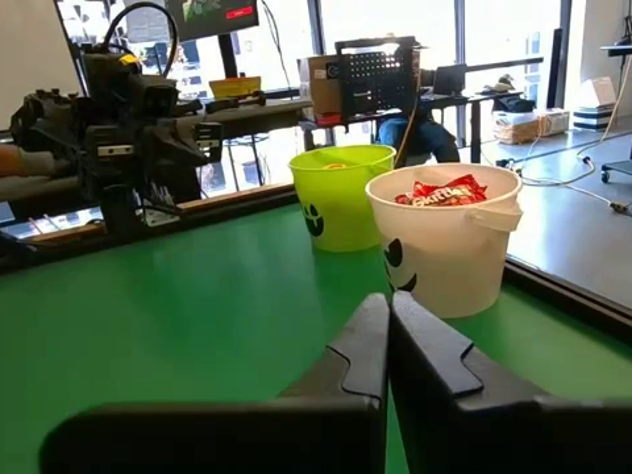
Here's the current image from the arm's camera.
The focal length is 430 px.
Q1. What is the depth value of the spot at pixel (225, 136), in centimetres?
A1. 117.3 cm.

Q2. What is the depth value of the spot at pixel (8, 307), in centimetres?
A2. 54.8 cm.

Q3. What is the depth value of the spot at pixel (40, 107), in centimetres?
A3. 72.1 cm.

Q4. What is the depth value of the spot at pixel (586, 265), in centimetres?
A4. 214.7 cm.

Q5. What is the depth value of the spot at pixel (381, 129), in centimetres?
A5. 308.0 cm.

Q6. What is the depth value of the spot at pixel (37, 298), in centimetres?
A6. 56.2 cm.

